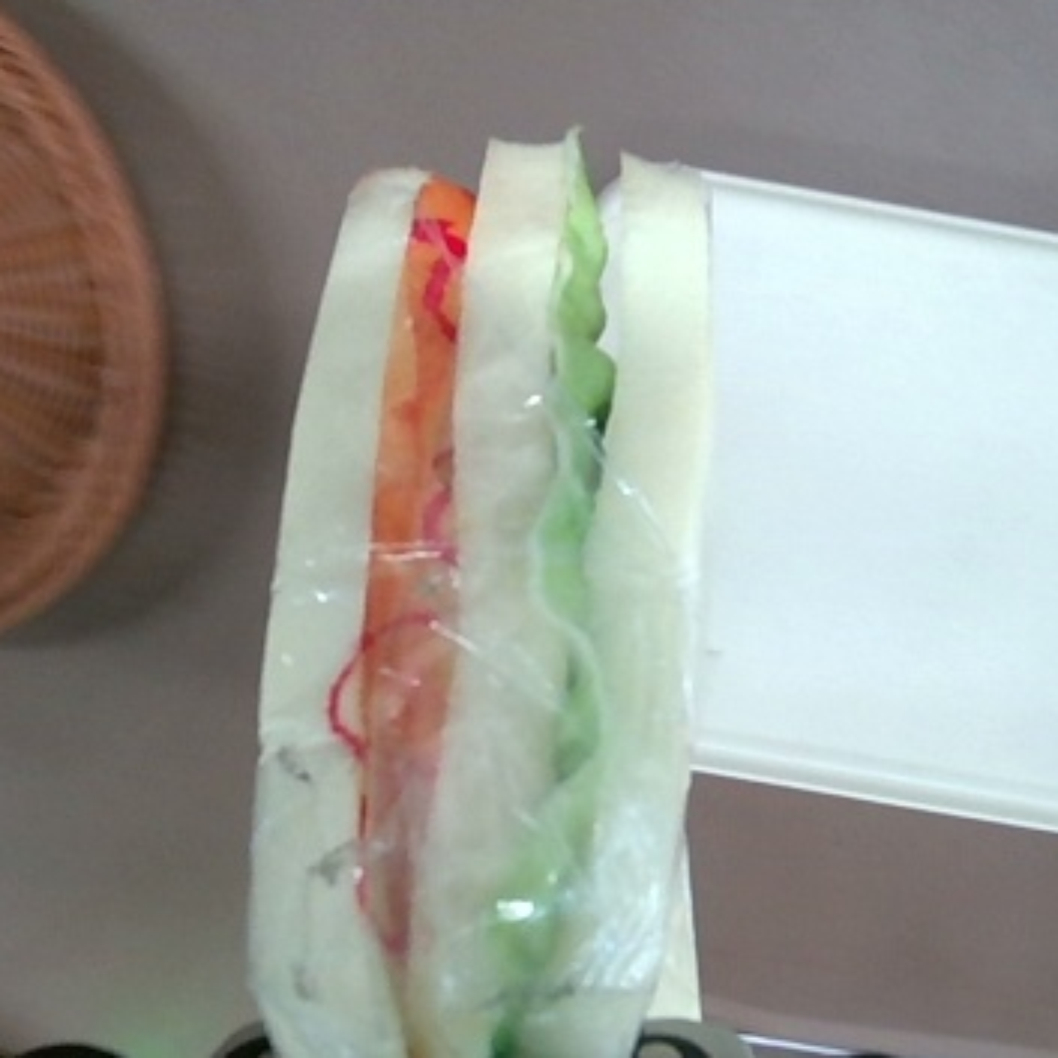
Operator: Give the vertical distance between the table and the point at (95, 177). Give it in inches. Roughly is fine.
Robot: The point at (95, 177) is 2 inches above the table.
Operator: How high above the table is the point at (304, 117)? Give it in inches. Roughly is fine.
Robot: The point at (304, 117) is 0 inches above the table.
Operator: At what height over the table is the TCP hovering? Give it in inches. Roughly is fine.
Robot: The tool tip's height over the table is 15 inches.
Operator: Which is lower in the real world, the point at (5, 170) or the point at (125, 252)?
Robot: The one that's lower is the point at (5, 170).
